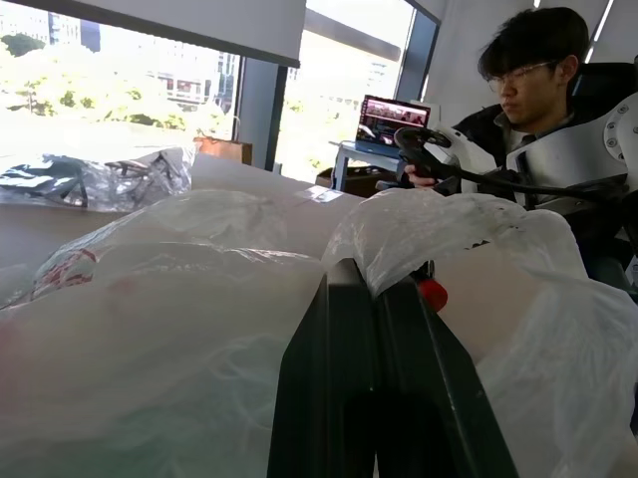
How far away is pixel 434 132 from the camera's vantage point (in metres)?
0.289

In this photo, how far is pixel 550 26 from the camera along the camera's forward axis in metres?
0.855

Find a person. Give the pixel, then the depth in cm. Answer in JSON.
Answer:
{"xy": [528, 90], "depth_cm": 88.0}

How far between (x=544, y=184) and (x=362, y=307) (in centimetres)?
24.9

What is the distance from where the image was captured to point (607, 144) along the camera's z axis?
0.238 metres

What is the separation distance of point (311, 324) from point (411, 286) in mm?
21

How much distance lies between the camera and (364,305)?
0.071 m

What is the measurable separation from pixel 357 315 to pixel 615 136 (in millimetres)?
251

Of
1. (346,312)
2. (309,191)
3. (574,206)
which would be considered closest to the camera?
(346,312)

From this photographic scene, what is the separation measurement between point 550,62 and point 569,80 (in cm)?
6.3

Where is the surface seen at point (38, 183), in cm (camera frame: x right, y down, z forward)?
(-31.8, -6.8, 44.4)

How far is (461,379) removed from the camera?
0.060 meters

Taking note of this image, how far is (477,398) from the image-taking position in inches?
2.32

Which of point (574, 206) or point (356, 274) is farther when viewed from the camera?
point (574, 206)

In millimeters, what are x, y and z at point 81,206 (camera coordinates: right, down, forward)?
(-265, -41, 438)

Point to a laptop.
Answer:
(390, 119)

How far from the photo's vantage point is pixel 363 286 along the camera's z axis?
0.076 metres

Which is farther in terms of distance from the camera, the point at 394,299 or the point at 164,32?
the point at 164,32

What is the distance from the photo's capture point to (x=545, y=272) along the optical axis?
112 millimetres
